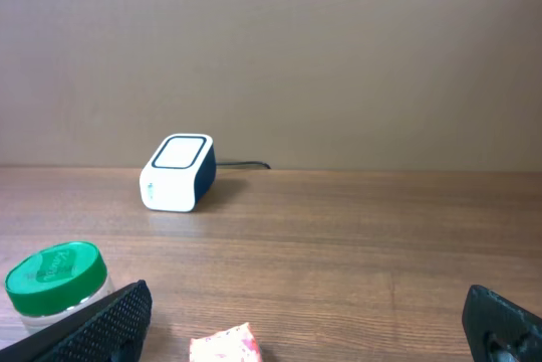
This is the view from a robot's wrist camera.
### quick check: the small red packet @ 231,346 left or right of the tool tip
left

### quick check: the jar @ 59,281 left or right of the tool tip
left

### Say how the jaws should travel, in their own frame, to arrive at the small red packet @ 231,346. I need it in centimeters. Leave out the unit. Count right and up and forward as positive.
(-6.0, -15.4, 10.5)

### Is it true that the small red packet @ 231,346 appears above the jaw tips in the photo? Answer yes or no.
No.

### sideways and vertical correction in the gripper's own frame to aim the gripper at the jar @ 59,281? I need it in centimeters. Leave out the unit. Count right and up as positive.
(-19.4, -10.5)

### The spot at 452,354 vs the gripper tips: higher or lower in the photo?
Lower.

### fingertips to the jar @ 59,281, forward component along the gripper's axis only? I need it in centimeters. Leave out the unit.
12.3

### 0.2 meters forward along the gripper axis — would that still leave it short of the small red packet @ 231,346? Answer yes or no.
No.

